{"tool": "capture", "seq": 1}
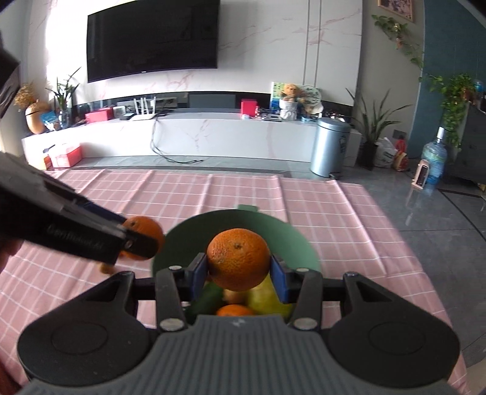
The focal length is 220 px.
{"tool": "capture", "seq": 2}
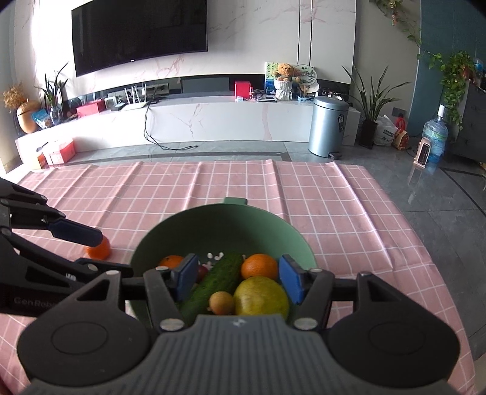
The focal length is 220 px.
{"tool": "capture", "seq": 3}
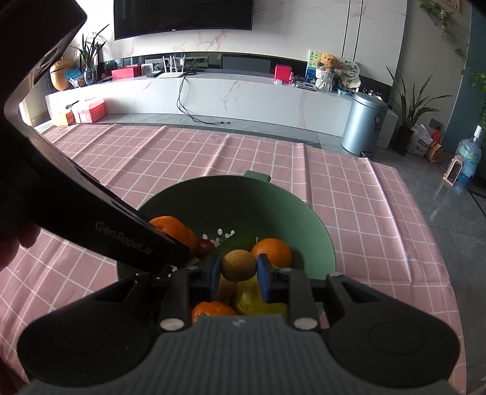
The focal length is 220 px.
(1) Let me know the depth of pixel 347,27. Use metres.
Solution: 1.164 m
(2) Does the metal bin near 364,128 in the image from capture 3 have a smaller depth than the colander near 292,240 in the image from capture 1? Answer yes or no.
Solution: no
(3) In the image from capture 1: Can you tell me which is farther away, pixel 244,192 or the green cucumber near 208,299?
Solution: pixel 244,192
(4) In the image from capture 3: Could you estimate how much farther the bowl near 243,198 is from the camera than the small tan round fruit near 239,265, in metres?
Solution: 0.143 m
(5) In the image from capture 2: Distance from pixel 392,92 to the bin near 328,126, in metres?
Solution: 1.042 m
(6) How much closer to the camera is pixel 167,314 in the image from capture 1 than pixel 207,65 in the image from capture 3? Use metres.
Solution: 1.543 m
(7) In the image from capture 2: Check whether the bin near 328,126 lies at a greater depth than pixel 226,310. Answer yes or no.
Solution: yes
